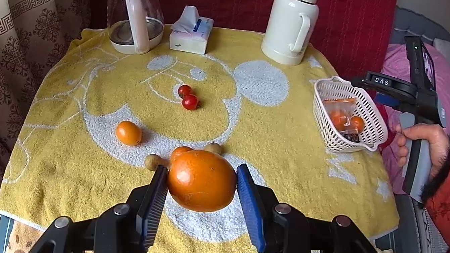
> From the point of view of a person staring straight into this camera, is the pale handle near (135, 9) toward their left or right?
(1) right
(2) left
(1)
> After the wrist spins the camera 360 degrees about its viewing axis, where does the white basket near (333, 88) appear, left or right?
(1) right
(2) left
(1)
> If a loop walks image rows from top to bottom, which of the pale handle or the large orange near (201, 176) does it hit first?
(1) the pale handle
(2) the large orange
(1)
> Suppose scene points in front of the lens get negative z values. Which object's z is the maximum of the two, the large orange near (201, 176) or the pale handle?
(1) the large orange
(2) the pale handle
(1)
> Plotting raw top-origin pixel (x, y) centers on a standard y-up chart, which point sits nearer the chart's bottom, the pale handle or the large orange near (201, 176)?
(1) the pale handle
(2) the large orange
(1)
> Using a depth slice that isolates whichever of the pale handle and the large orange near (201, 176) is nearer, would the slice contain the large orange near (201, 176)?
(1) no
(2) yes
(2)
